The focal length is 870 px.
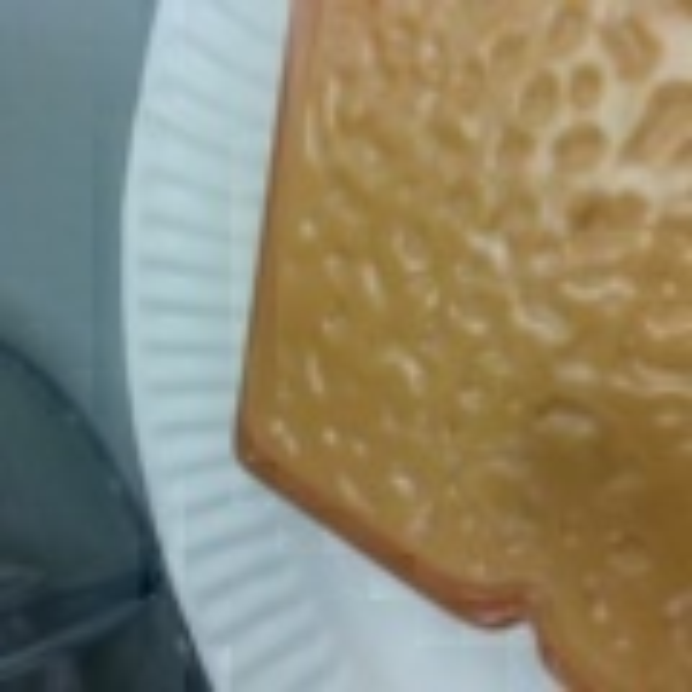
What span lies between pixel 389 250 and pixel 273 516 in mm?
87

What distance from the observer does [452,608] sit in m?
0.105

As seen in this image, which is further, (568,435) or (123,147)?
(123,147)

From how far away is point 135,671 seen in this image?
23.3cm

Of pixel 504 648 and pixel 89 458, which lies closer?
pixel 504 648

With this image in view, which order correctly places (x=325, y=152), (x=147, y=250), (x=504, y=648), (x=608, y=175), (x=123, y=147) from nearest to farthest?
(x=608, y=175) < (x=325, y=152) < (x=504, y=648) < (x=147, y=250) < (x=123, y=147)

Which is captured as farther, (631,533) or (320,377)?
(320,377)

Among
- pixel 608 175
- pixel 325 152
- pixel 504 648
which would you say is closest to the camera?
pixel 608 175

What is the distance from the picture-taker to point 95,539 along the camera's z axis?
22.8 cm

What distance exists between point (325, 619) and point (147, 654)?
8.0 cm

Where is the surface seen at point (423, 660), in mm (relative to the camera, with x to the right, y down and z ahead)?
(9, 53, 161)

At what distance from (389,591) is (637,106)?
10.7 centimetres

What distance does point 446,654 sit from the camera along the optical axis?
6.22 inches

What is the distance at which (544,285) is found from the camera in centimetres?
9.3

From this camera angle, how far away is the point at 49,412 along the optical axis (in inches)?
9.79

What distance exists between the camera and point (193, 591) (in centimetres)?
18.6

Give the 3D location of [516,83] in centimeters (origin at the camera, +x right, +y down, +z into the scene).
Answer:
(1.5, -3.0, 9.2)

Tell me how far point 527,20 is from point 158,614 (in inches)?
7.16

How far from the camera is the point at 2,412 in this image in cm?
25.2

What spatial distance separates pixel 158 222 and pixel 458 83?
0.098 meters

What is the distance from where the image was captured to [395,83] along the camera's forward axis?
0.103m

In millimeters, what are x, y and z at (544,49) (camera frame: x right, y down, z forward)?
(17, -33, 90)

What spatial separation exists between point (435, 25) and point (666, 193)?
1.29 inches
